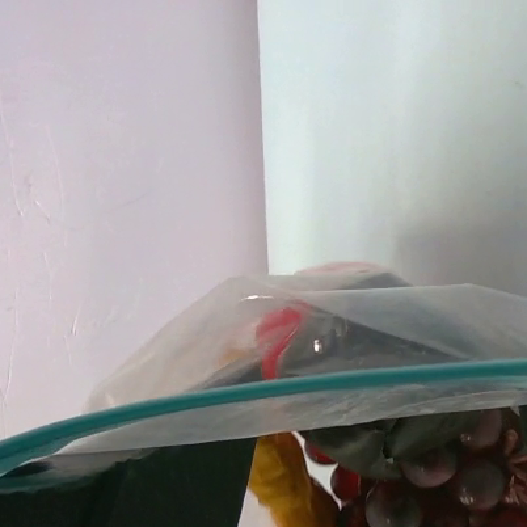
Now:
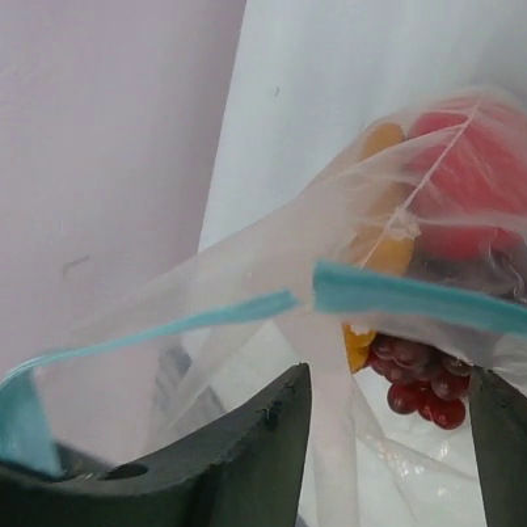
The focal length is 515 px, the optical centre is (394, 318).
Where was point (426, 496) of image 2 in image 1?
out of view
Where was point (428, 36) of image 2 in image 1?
[382, 217]
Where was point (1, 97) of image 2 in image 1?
[87, 353]
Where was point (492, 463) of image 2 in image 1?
on the gripper
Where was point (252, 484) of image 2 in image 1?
on the gripper
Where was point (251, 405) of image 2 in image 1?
on the gripper
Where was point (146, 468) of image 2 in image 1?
on the gripper
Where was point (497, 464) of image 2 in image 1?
on the gripper
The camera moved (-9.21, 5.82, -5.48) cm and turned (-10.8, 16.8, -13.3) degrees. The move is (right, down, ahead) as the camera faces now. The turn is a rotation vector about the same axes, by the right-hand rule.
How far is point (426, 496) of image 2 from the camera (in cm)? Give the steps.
Same point in image 1: out of view, so can't triangulate
Depth ≈ 33.1 cm
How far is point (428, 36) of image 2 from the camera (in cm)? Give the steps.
Same point in image 1: (382, 217)
Lens distortion: small
With the camera's turn undone = (382, 217) rotated by (10.8, -16.8, 13.3) degrees = (260, 85)
Shift in x = 260 - 428 = -168 px
Pixels from centre = 260 - 394 = -134 px
Depth = (focal length × move right - pixels from centre × move ahead) / shift = (515 × (-9.21) - (-134) × (-5.48)) / (-168) = (-4743.15 - 734.32) / (-168) = -5477.47 / (-168) = 32.6 cm
